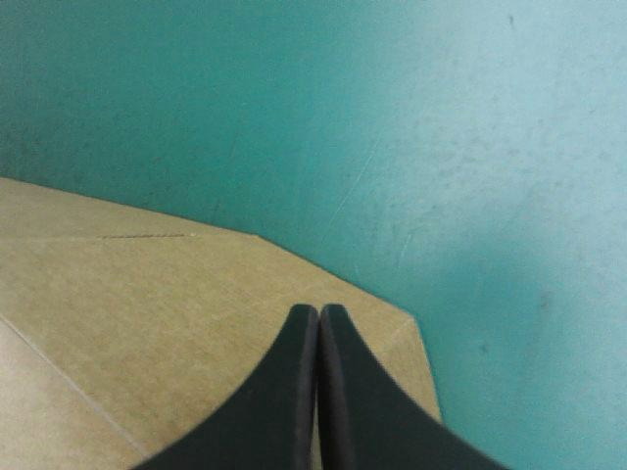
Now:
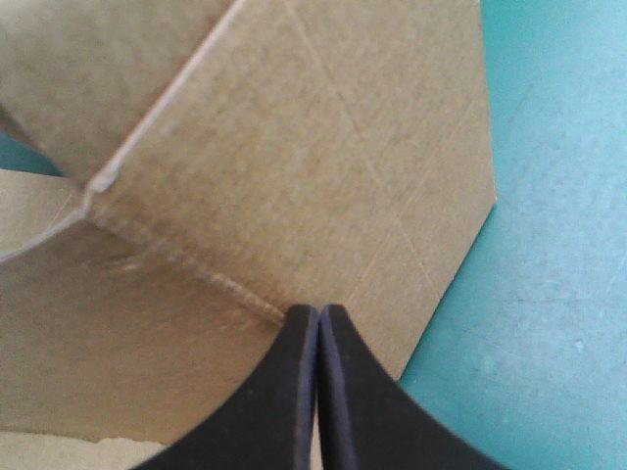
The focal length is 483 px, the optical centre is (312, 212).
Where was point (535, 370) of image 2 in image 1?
hidden
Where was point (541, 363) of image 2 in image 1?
hidden
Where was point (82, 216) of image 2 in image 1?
out of view
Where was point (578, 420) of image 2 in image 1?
hidden
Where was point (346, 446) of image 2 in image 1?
on the gripper
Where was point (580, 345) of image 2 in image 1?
hidden
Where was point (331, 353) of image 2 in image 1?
on the gripper
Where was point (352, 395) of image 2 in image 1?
on the gripper
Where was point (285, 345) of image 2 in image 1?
on the gripper
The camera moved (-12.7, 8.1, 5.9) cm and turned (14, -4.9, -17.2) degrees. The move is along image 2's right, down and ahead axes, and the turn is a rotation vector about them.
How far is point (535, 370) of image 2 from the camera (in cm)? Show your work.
Same point in image 1: hidden, so can't triangulate
Depth by eye ≈ 20.2 cm
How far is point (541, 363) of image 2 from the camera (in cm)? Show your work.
Same point in image 1: hidden, so can't triangulate
Depth by eye ≈ 20.2 cm
